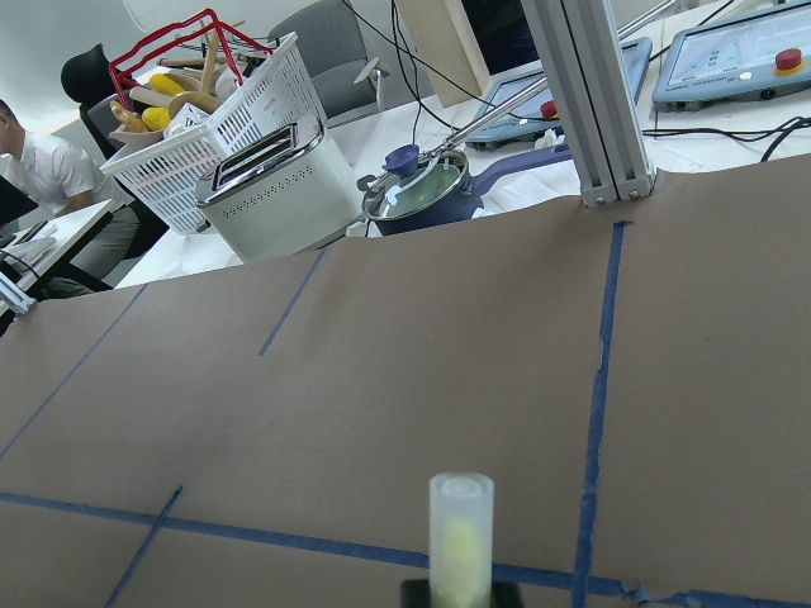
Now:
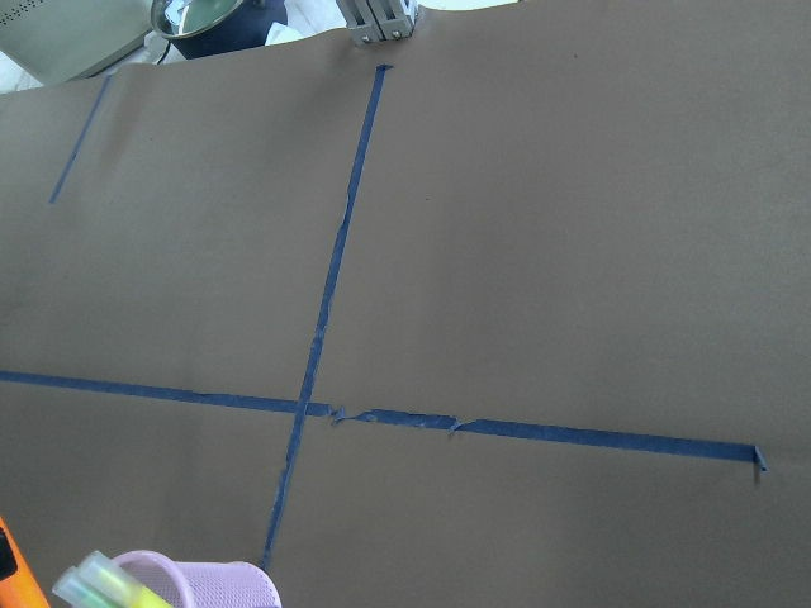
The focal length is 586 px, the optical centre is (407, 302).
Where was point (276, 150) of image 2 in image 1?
[507, 300]
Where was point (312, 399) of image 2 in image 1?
[594, 573]
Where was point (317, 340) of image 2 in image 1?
[588, 496]
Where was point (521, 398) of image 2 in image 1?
out of view
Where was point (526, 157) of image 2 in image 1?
out of view
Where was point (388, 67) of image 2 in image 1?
[627, 223]
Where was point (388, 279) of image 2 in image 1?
[675, 426]
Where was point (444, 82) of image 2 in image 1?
[698, 232]
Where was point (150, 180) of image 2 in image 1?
[366, 332]
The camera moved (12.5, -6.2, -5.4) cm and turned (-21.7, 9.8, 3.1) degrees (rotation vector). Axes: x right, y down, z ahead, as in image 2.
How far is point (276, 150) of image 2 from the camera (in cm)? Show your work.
Same point in image 1: (507, 300)
Lens distortion: small
With the camera's turn undone = (507, 300) rotated by (21.7, -9.8, -3.1) degrees = (402, 65)
Shift in x = 402 − 276 = 126 px
Pixels from centre = 402 − 407 = -5 px
Depth = (focal length × move right − pixels from centre × move ahead) ÷ shift = (586 × 12.5 − (-5) × (-5.4)) ÷ 126 = (7325 − 27) ÷ 126 = 7298 ÷ 126 = 57.9 cm
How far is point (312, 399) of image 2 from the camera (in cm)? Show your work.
Same point in image 1: (594, 573)
Lens distortion: small
With the camera's turn undone = (594, 573) rotated by (21.7, -9.8, -3.1) degrees = (483, 322)
Shift in x = 483 − 312 = 171 px
Pixels from centre = 483 − 407 = 76 px
Depth = (focal length × move right − pixels from centre × move ahead) ÷ shift = (586 × 12.5 − 76 × (-5.4)) ÷ 171 = (7325 − (-410.4)) ÷ 171 = 7735.4 ÷ 171 = 45.2 cm
